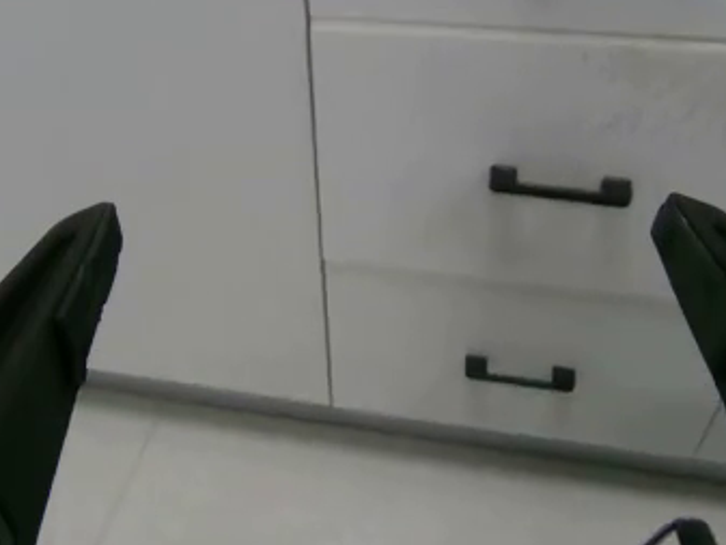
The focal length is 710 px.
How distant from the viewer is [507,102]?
0.500m

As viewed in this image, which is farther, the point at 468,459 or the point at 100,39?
the point at 468,459

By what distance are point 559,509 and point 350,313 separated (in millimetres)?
331

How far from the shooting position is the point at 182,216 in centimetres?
62.7

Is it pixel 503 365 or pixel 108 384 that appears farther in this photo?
pixel 108 384

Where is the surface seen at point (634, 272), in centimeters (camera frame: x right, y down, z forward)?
(21.8, 0.0, 57.4)

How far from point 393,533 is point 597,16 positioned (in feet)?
1.802

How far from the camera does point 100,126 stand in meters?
0.582

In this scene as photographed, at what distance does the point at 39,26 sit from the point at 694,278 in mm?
547

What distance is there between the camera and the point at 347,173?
56.2 centimetres

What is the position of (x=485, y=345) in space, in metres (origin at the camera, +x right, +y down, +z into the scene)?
(0.114, 0.068, 0.660)

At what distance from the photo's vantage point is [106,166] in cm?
60.8

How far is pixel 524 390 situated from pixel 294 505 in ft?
0.942

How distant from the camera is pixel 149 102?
0.558 meters

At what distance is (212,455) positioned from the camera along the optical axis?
32.54 inches

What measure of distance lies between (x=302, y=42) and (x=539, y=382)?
0.362 metres

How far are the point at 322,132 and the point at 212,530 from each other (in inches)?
18.25

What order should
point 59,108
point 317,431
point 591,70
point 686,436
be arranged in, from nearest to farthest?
point 591,70 → point 59,108 → point 686,436 → point 317,431

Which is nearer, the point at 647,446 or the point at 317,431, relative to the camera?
the point at 647,446

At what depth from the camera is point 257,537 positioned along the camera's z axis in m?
0.758

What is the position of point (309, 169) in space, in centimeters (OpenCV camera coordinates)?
(-4.2, -8.2, 56.7)

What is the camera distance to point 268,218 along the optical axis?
60.9 centimetres

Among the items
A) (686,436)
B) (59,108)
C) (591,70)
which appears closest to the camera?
(591,70)
